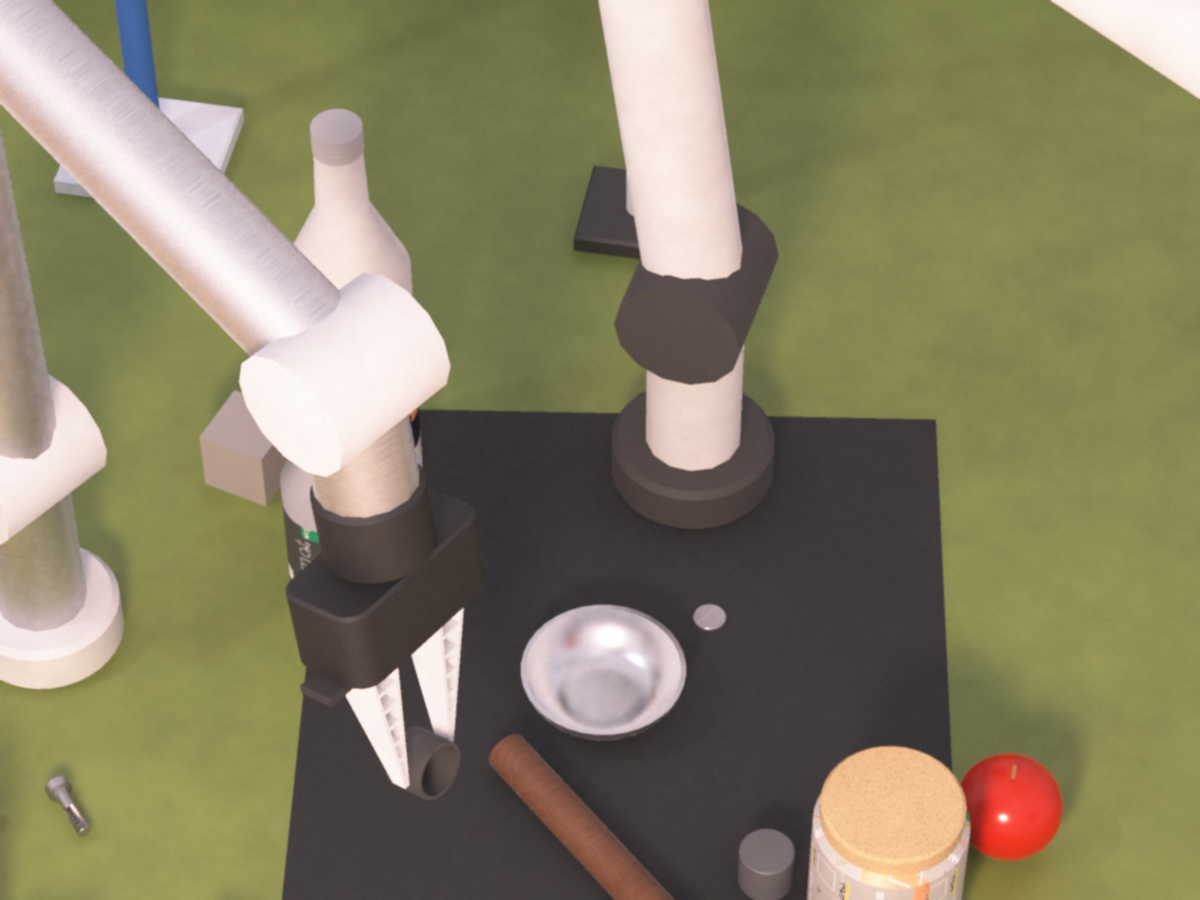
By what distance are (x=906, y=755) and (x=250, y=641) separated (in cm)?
43.1

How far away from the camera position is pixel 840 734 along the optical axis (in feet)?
7.033

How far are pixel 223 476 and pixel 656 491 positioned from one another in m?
0.275

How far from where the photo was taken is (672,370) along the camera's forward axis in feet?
7.070

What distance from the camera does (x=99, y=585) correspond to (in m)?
2.177

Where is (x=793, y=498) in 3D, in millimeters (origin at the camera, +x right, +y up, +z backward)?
(122, -31, -2268)

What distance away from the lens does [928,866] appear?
196.8 cm

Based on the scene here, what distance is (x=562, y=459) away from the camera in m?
2.290

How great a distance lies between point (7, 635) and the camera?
2151 millimetres

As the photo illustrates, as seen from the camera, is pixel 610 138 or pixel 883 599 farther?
pixel 610 138

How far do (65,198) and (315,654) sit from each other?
70.9 cm

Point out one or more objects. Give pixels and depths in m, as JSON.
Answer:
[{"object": "bolt", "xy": [62, 795], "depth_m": 2.101}, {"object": "jar", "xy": [889, 829], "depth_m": 1.972}]

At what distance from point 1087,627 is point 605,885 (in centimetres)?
35.8

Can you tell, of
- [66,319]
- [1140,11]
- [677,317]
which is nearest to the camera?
[1140,11]

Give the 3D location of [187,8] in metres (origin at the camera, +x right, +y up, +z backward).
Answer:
(-0.296, 0.317, -2.581)

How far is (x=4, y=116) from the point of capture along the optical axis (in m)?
2.506

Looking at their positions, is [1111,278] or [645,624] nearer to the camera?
[645,624]

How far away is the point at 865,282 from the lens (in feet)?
7.862
